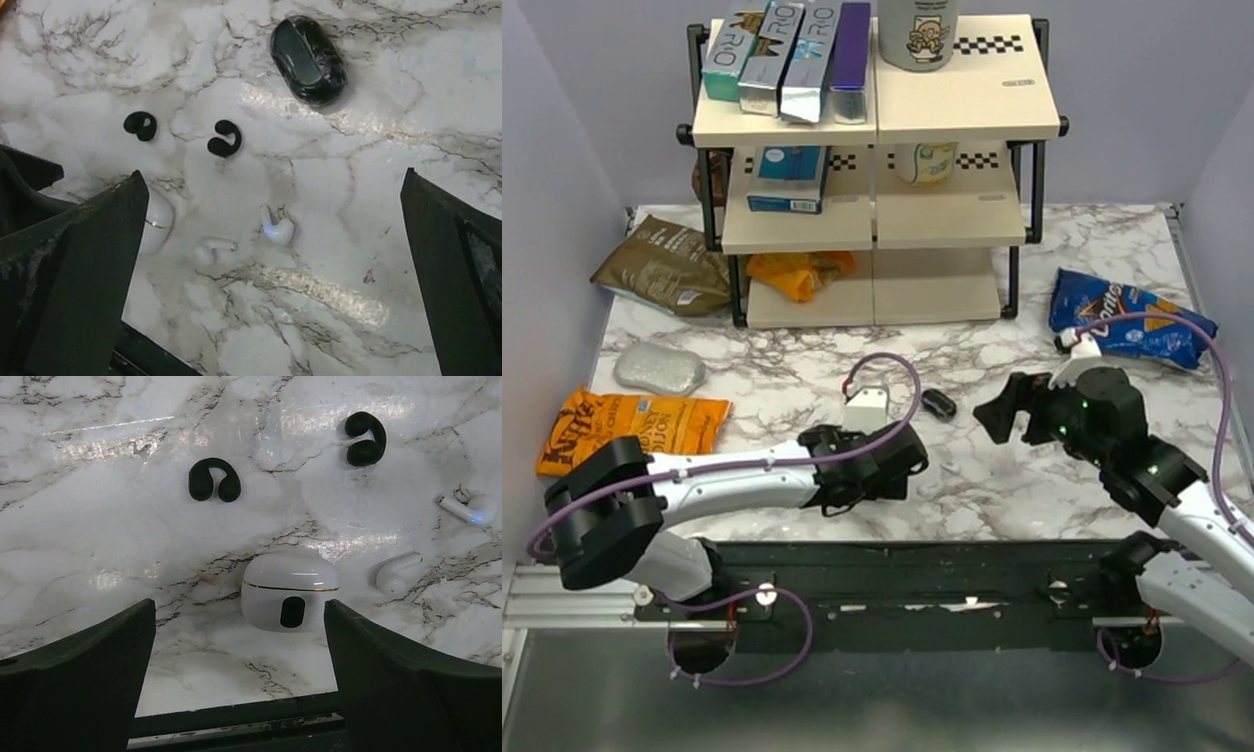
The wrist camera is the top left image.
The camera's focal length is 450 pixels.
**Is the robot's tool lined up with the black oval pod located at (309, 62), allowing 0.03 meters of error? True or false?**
false

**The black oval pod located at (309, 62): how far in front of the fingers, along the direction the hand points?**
13.7 centimeters

